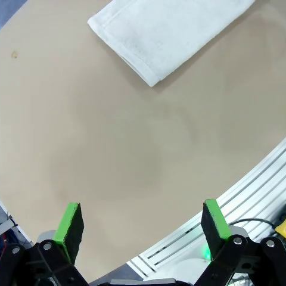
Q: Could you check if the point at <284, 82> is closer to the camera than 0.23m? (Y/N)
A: N
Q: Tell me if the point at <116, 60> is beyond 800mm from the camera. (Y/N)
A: N
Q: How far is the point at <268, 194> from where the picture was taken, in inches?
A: 19.3
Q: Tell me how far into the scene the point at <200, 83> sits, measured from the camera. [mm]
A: 358
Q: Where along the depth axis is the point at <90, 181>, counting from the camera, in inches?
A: 15.3
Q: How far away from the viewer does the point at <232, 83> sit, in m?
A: 0.352
